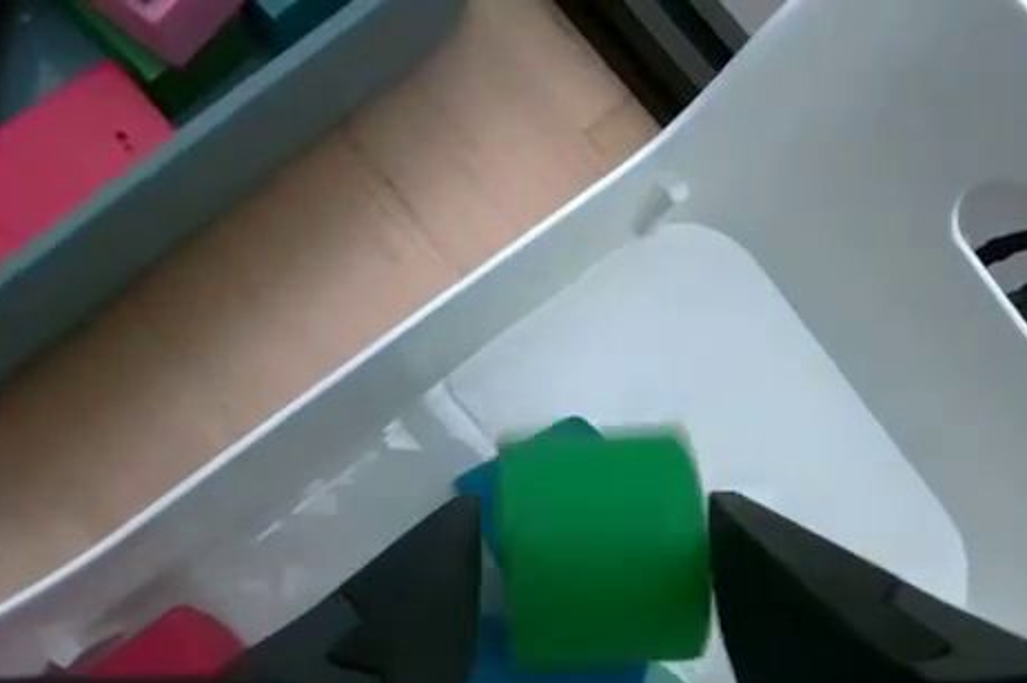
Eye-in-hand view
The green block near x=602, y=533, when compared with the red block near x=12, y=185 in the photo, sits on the right.
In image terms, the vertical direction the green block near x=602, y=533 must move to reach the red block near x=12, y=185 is up.
